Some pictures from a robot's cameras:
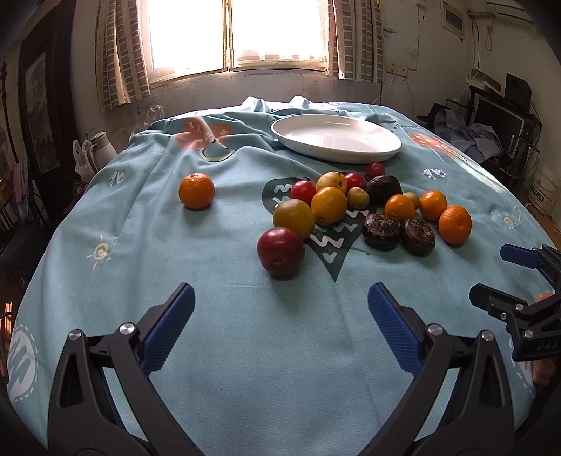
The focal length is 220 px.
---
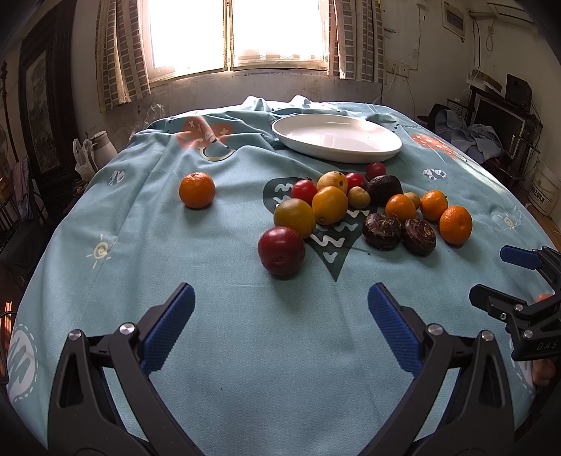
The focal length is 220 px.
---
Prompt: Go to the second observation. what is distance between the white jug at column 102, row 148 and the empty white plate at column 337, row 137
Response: Around 95.5 centimetres, point to point.

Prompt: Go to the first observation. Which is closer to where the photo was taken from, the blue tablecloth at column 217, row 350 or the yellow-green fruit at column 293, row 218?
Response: The blue tablecloth, it seems.

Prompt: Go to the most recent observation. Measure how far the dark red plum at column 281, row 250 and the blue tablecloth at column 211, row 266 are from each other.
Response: It comes to 7.0 centimetres.

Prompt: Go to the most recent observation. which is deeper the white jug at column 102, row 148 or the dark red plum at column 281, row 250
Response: The white jug is further.

